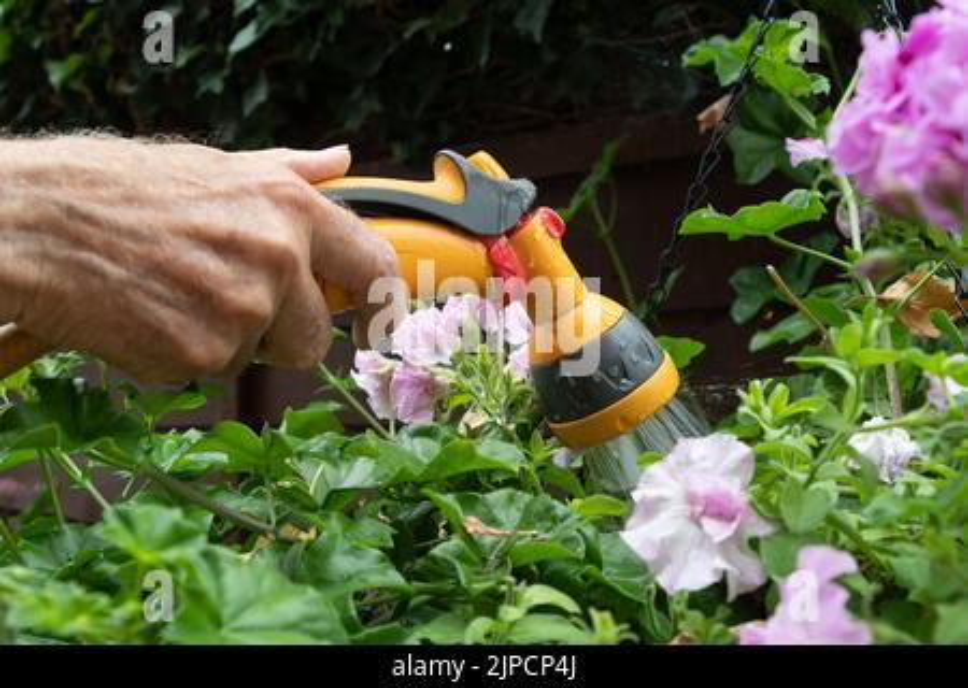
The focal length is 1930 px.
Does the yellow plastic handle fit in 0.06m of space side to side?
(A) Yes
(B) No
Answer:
A
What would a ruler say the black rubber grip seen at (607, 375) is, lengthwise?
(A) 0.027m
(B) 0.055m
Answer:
B
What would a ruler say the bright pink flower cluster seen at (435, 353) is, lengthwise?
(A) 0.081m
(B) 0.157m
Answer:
A
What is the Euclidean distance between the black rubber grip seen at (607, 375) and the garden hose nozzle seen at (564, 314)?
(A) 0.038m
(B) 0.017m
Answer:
A
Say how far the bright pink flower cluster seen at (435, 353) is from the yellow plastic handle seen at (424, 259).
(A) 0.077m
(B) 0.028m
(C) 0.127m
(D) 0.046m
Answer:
A
